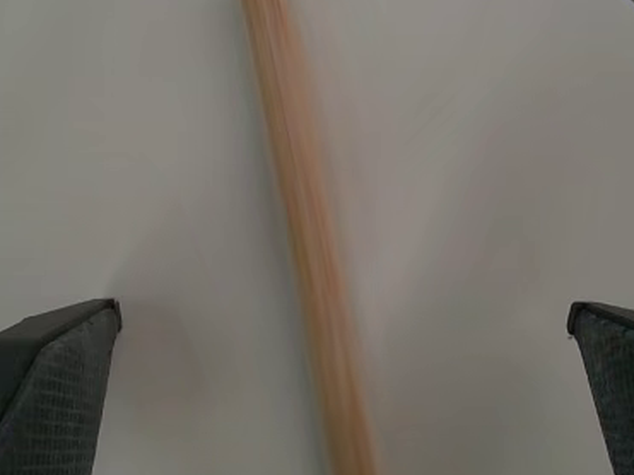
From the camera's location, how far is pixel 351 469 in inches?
4.24

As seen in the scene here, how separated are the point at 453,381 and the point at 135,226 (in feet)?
0.20

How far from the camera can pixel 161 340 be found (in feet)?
0.36

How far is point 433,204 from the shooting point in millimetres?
120

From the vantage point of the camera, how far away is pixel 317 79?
0.12 metres

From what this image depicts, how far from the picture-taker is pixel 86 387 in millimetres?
86

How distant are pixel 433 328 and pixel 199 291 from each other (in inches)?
1.58

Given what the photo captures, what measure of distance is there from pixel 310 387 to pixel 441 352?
0.02 metres

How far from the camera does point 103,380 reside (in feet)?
0.30

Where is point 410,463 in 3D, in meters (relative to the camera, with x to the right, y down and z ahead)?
(0.016, 0.038, 0.111)

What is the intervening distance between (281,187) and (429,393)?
4.3cm

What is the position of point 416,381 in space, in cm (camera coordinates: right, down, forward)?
(1.7, 2.4, 11.3)

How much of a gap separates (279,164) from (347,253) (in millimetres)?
19

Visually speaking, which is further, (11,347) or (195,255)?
(195,255)

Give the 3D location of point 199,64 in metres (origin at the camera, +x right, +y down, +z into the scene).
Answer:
(-0.021, -0.030, 0.119)

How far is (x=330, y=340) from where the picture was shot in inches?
4.37

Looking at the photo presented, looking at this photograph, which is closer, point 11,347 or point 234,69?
point 11,347

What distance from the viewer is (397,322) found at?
0.12 meters

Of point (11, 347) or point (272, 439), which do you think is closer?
point (11, 347)

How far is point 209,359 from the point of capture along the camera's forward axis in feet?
0.36
